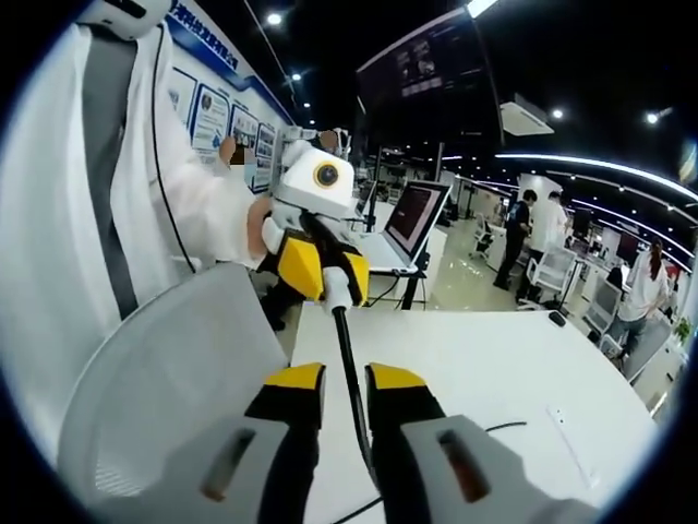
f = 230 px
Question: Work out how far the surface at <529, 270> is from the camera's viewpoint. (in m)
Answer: It's 2.2 meters away.

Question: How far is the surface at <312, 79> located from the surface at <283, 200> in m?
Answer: My estimate is 3.9 meters.

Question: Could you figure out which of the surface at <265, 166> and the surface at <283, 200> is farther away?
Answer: Looks like the surface at <265, 166>.

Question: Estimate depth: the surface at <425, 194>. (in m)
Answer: Roughly 0.6 meters.

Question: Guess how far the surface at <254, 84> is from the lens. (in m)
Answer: Roughly 2.1 meters from the viewpoint.

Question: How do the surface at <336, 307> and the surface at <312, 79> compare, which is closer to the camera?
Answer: I'd say the surface at <336, 307>.

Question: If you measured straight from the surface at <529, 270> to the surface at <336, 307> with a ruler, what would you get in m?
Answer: The distance is about 3.1 meters.

